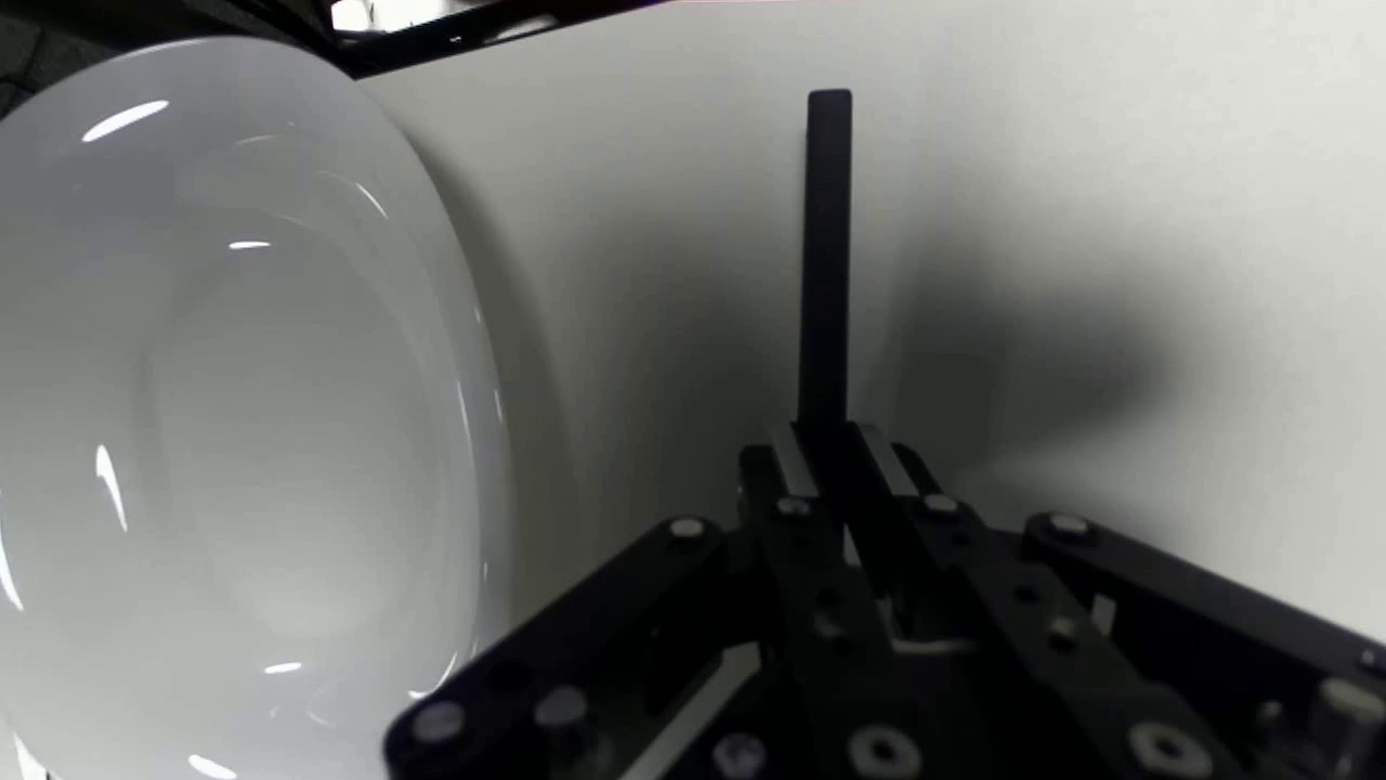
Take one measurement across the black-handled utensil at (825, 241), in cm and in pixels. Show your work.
Real span ≈ 7.4 cm
Opposite edges: (821, 430), (829, 89)
Span in pixels = √((829 − 821)² + (430 − 89)²) = 341 px
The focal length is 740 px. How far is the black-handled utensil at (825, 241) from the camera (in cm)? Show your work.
Distance from the camera = focal length × real span ÷ span in pixels = 740 × 7.4 ÷ 341 = 16.1 cm
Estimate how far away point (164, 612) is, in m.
0.248
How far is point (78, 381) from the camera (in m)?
0.245
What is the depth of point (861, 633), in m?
0.088
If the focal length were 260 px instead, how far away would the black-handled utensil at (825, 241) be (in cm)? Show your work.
Distance from the camera = focal length × real span ÷ span in pixels = 260 × 7.4 ÷ 341 = 5.6 cm
